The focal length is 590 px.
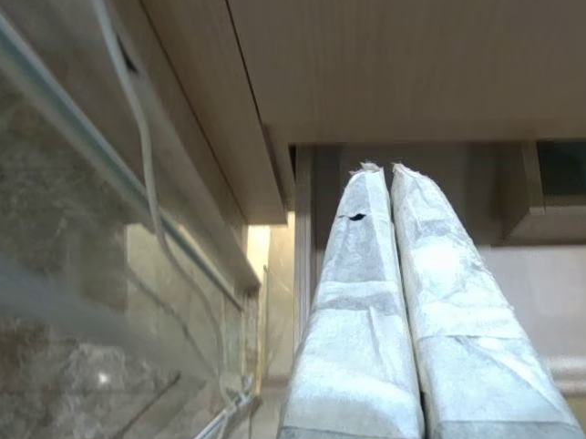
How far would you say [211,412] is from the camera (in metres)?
0.857

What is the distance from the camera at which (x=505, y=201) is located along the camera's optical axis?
2.304 feet

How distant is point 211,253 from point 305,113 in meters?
0.251

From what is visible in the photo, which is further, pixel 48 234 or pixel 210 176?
pixel 210 176

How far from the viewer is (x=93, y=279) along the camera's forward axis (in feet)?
1.286

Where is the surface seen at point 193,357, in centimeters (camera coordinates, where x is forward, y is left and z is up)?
(62.0, 10.4, -14.6)

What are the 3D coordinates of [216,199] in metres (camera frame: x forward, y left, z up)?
(0.602, 0.078, 0.019)

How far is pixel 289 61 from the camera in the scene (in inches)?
17.58

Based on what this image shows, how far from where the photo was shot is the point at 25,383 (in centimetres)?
89.1

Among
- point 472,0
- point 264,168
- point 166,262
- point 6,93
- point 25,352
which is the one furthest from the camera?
point 25,352

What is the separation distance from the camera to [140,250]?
0.480 m

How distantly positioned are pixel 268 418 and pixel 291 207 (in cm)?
34.2

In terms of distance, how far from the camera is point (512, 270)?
72.3 centimetres

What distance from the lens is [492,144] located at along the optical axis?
736 mm

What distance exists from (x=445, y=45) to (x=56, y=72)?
0.867 feet

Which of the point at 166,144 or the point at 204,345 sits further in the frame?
the point at 204,345

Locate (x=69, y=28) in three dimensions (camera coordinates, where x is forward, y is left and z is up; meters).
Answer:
(0.336, 0.126, 0.108)

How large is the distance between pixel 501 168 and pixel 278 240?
0.400 meters

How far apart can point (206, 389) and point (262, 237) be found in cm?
24.3

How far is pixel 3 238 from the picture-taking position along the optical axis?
0.956ft

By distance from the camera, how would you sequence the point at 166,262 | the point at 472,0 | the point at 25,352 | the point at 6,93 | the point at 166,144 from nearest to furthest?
1. the point at 6,93
2. the point at 472,0
3. the point at 166,144
4. the point at 166,262
5. the point at 25,352

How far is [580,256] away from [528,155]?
186mm

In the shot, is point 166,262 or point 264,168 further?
point 264,168
